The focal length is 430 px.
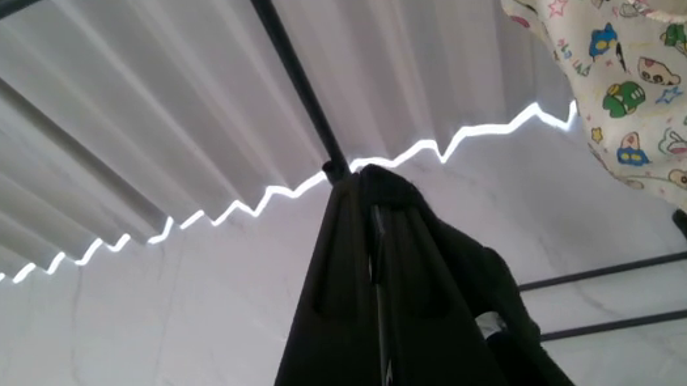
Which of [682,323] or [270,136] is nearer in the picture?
[682,323]

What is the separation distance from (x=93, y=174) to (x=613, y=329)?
5.354 ft

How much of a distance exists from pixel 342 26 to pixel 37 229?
1447 mm

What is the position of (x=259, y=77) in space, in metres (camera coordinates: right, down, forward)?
(-0.245, -0.335, 1.239)

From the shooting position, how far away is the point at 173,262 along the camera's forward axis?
163.0 cm

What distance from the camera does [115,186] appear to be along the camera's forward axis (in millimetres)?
1525

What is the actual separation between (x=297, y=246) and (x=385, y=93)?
0.601 metres

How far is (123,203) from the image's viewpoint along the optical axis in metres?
1.574

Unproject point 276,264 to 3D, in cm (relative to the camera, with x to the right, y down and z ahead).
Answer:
(-23.5, 25.2, 149.3)

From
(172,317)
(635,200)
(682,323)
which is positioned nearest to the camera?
(682,323)

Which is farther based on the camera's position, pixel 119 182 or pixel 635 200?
pixel 119 182

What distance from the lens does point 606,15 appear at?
57.6cm

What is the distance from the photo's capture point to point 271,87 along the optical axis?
1.258 m

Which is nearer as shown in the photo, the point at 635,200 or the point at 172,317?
the point at 635,200

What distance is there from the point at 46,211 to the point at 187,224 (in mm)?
522

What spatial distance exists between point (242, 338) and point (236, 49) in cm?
90.1

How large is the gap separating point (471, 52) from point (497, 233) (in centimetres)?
54.6

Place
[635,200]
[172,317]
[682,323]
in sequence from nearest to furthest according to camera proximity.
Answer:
[682,323] < [635,200] < [172,317]

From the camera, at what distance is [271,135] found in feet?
4.714

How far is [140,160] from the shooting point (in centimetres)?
142.8

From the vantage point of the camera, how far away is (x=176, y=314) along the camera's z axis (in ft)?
4.957

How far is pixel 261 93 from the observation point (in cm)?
129.3

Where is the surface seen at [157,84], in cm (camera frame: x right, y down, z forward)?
(-53.4, -31.2, 120.7)
